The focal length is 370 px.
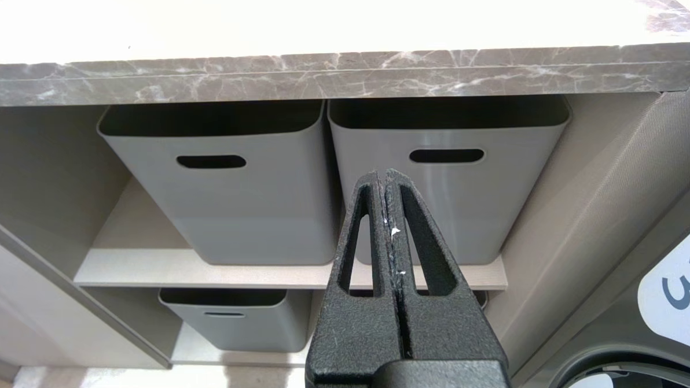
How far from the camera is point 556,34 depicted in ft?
0.790

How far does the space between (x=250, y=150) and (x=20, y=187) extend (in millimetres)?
374

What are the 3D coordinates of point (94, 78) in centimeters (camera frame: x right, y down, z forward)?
(-18.0, -8.3, 27.1)

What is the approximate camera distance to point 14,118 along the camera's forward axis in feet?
1.689

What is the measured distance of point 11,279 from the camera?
1.933 feet

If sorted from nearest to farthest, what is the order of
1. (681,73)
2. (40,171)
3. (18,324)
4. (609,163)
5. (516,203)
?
(681,73)
(609,163)
(516,203)
(40,171)
(18,324)

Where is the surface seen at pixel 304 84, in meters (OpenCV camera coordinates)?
(-0.028, -0.077, 0.262)

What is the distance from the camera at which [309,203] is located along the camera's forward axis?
1.569 ft

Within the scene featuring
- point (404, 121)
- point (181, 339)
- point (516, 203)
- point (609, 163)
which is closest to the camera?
point (609, 163)

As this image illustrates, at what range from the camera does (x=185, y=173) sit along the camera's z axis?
43.8cm

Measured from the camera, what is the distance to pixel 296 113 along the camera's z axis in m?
0.431

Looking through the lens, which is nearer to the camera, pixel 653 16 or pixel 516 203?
pixel 653 16

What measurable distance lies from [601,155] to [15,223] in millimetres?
715

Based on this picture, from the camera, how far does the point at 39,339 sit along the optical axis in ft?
2.621

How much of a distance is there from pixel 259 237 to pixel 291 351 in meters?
0.468

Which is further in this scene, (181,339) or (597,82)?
(181,339)

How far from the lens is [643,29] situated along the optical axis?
23.7 cm

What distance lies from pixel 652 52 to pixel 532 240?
0.288m

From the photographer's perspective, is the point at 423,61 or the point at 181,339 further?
the point at 181,339

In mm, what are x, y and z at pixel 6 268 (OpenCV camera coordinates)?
(-506, 112, 563)

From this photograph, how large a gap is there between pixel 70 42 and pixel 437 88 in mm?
275

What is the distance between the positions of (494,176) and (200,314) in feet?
1.981

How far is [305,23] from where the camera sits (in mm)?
274
